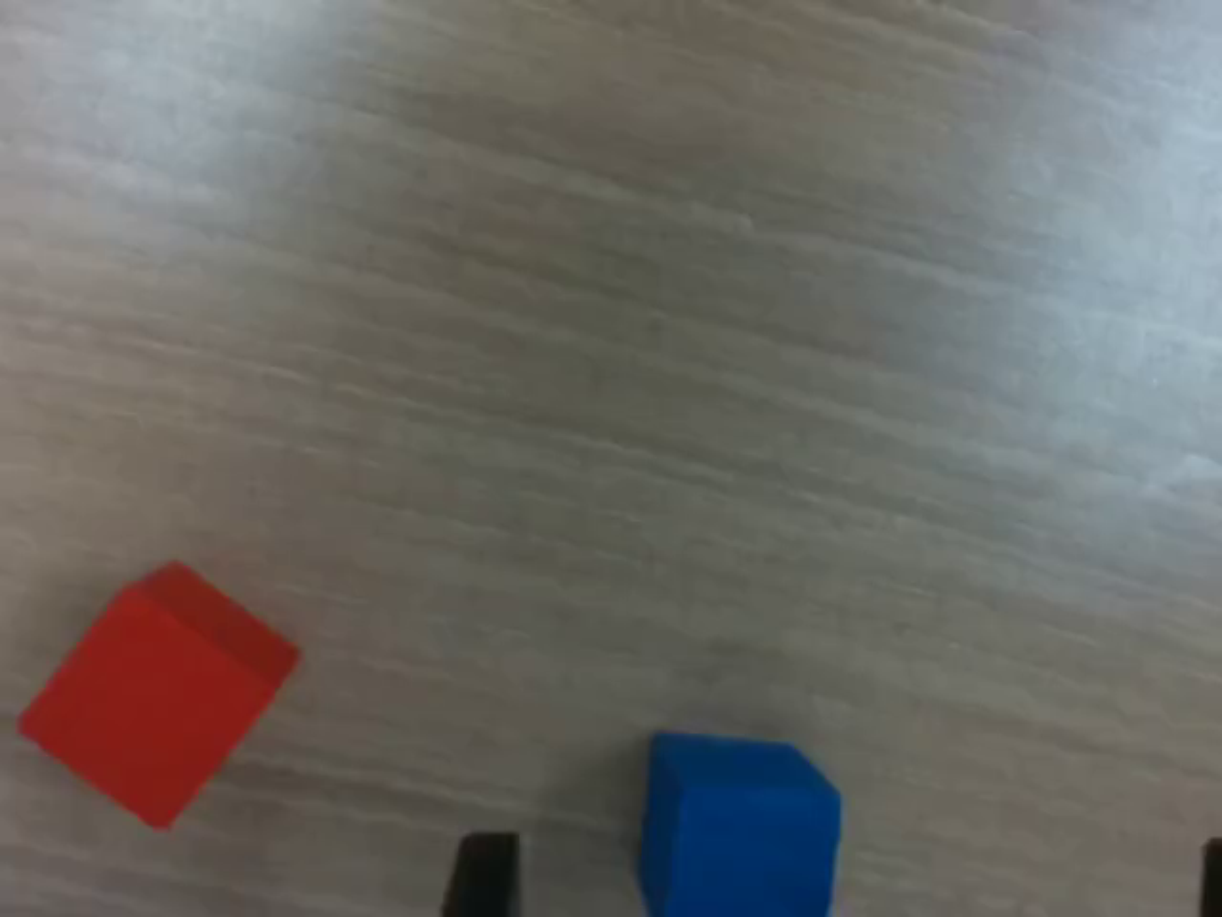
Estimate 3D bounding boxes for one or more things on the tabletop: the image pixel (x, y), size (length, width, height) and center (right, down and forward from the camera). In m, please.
red cube: [157, 694], [0.026, 0.025, 0.026], [-0.065, 0.033, 0.175] m

